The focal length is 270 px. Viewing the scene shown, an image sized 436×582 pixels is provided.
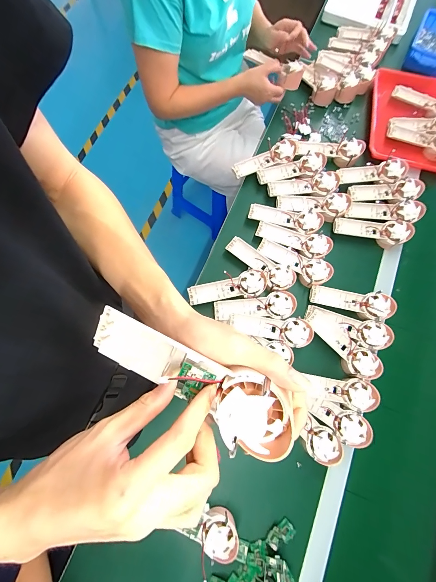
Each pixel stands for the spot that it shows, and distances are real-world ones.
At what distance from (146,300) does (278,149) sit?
0.641 meters

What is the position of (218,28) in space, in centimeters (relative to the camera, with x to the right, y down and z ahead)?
(0.1, -62.6, 64.9)

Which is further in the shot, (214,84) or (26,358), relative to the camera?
(214,84)

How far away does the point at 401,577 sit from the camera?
2.751ft

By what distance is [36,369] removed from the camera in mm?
234

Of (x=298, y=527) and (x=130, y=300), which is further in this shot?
(x=298, y=527)

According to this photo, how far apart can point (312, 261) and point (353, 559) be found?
1039mm

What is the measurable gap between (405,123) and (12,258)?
1015 mm

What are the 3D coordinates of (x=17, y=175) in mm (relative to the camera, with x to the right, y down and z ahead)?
(-140, -80, 190)

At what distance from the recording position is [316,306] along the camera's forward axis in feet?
2.044

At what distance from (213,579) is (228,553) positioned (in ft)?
0.229

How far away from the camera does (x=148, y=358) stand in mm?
226

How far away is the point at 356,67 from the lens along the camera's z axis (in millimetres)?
822

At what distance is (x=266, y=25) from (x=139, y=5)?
1.325ft

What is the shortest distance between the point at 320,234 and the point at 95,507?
639 mm

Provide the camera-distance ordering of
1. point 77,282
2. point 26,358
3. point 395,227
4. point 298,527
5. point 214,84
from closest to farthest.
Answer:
point 26,358
point 77,282
point 298,527
point 395,227
point 214,84

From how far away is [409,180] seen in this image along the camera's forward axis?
27.30 inches

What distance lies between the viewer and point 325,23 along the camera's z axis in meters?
0.924

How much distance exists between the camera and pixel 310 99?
2.717 ft

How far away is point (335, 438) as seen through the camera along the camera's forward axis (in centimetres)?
52.5

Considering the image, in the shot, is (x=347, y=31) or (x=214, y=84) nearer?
(x=214, y=84)

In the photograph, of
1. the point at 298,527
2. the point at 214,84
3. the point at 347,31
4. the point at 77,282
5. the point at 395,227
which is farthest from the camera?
the point at 347,31

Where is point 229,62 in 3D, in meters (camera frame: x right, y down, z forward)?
(0.034, -0.672, 0.801)
